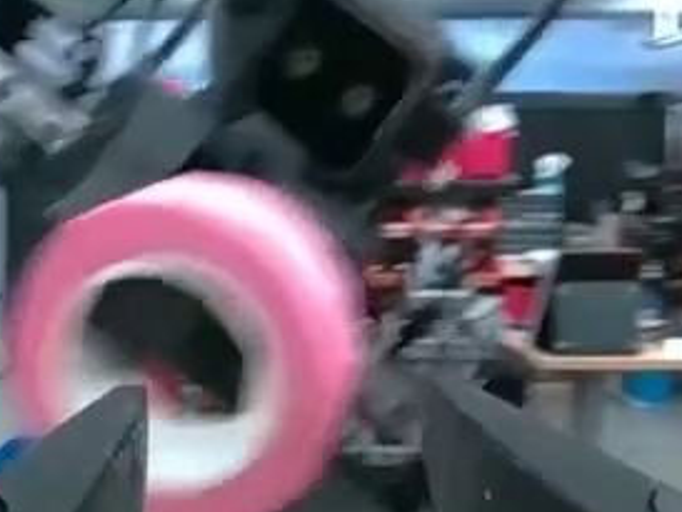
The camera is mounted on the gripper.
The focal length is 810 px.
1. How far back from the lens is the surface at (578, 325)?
about 219.8 centimetres
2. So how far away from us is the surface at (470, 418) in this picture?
about 9.4 centimetres
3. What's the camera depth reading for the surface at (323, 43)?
about 23.1 centimetres
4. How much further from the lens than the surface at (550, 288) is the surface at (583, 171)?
about 280.5 centimetres
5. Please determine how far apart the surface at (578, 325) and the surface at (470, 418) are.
about 218.9 centimetres
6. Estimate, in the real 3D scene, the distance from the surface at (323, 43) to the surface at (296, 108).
about 2.0 centimetres
